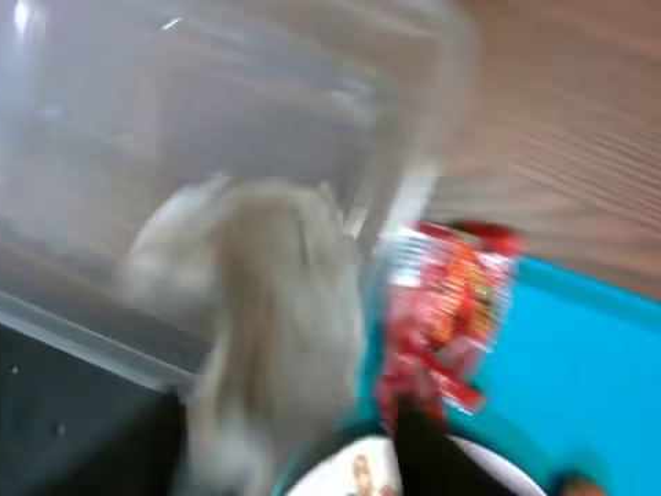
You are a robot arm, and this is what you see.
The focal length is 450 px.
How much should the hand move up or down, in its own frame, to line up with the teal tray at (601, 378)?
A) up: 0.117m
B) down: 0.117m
B) down: 0.117m
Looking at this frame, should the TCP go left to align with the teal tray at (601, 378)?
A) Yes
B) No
B) No
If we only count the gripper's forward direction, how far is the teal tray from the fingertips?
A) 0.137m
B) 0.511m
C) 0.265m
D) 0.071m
A) 0.137m
